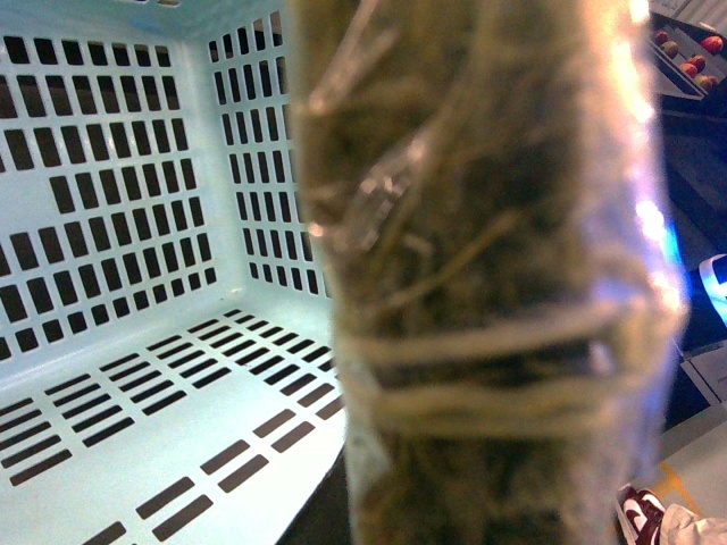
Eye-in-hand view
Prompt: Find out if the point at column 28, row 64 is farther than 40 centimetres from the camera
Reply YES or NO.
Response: NO.

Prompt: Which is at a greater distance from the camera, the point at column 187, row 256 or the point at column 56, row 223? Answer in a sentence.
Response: Given the point at column 187, row 256 and the point at column 56, row 223, the farther one from the lens is the point at column 187, row 256.

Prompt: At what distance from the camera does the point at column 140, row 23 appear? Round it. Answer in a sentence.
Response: The point at column 140, row 23 appears at a camera distance of 28 centimetres.

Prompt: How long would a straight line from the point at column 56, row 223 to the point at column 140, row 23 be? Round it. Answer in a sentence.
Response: As the crow flies, the point at column 56, row 223 to the point at column 140, row 23 is 13 centimetres.

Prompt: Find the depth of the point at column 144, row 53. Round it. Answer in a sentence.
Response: By my estimate, the point at column 144, row 53 is 29 centimetres from the camera.

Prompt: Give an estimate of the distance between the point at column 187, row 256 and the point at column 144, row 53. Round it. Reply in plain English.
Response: Straight-line distance, the point at column 187, row 256 to the point at column 144, row 53: 14 centimetres.

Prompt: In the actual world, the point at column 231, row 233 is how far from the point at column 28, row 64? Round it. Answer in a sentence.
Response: A string stretched from the point at column 231, row 233 to the point at column 28, row 64 would measure 16 centimetres.

